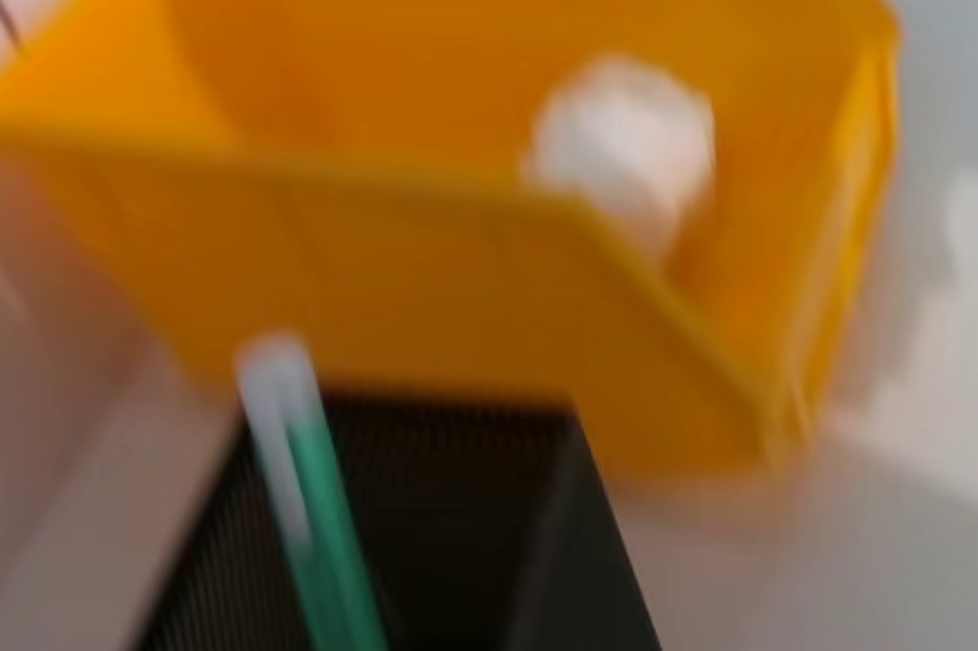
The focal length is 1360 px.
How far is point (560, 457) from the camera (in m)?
0.243
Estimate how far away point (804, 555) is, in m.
0.331
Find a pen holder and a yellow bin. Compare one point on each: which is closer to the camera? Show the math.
Pen holder: at (504, 585), depth ≈ 24.2 cm
Yellow bin: at (276, 108), depth ≈ 43.3 cm
Depths: 24.2 < 43.3
Closer: pen holder
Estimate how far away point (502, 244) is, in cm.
29.6
